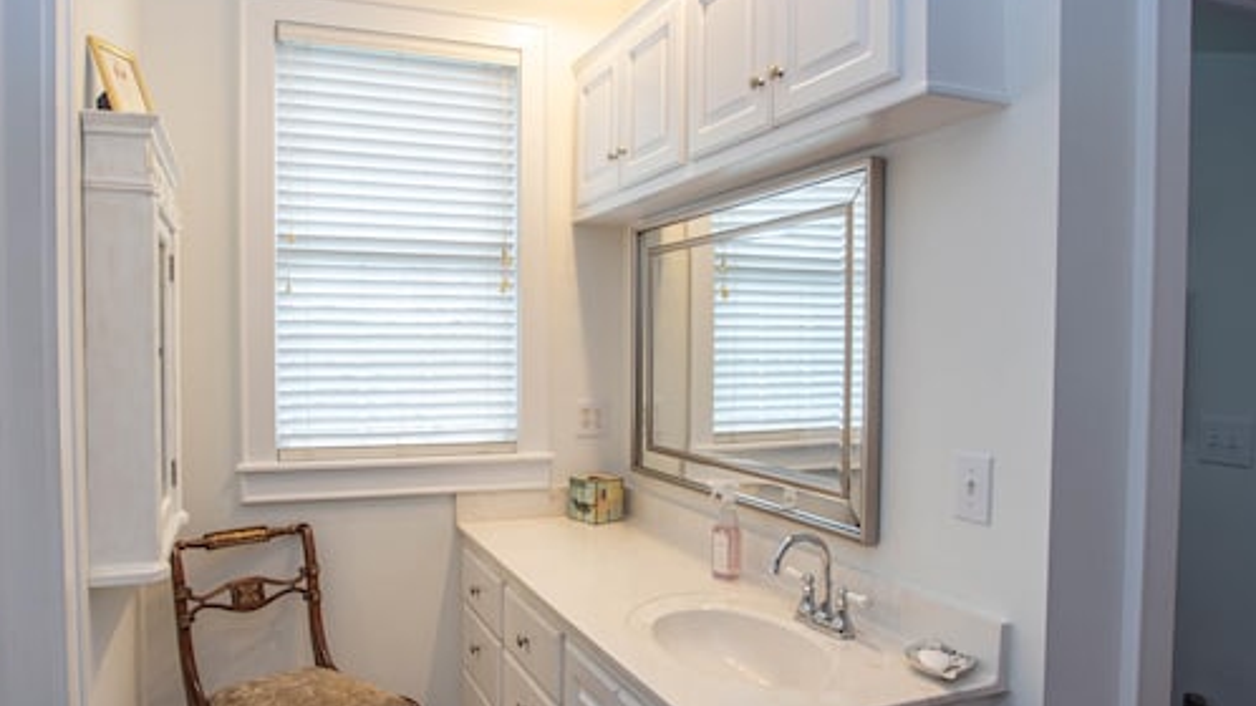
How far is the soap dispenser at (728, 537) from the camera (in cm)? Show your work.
Endpoints: (726, 485), (726, 580)
Actual size ≈ 24.4 cm
Size in pixels = 580 - 485 = 95 px
Focal length ≈ 790 px
Depth = focal length * actual size / size in pixels = 790 * 24.4 / 95 = 202.9 cm
